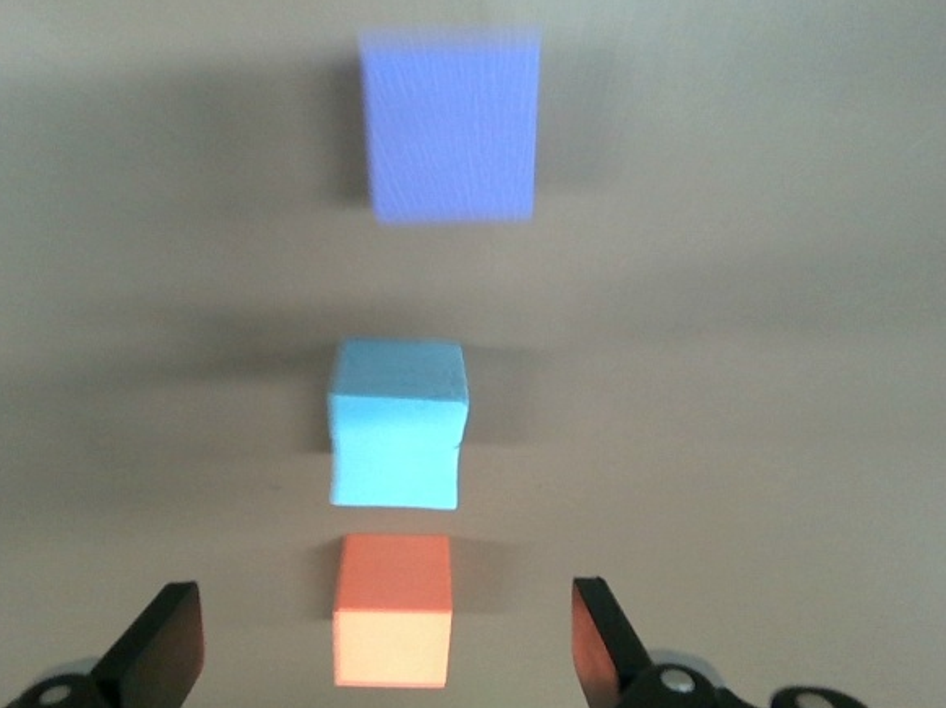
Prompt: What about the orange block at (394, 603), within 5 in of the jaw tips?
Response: no

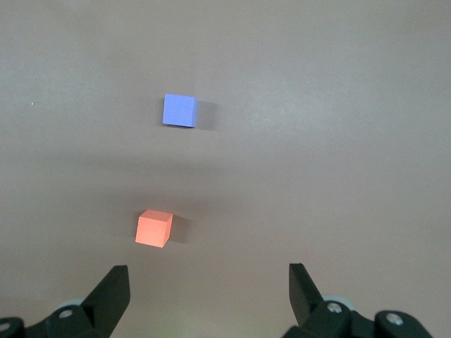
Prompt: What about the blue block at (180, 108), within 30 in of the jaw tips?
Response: yes

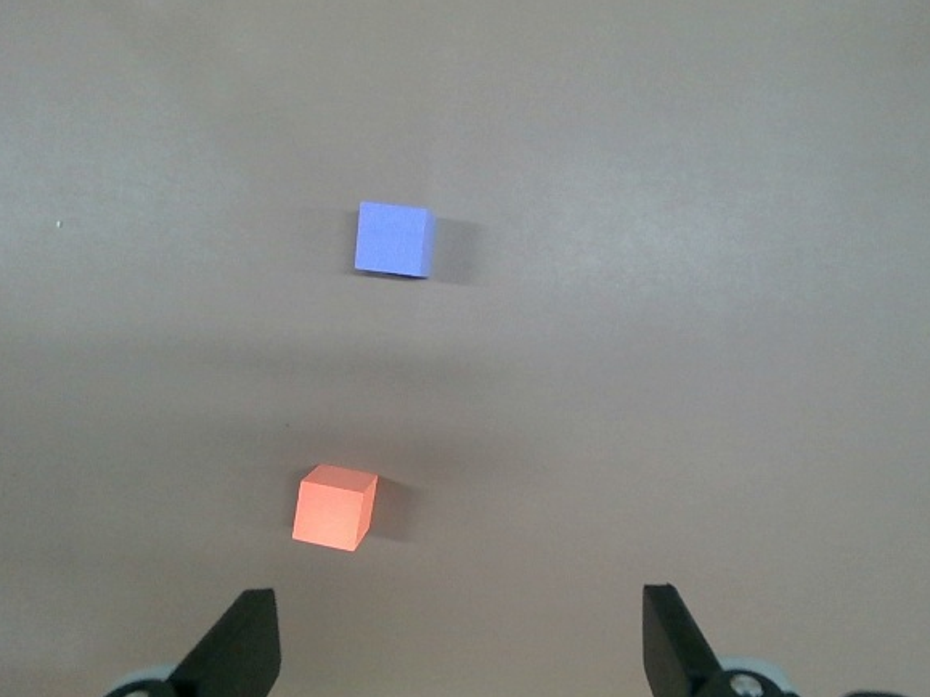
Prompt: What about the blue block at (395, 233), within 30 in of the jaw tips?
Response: yes

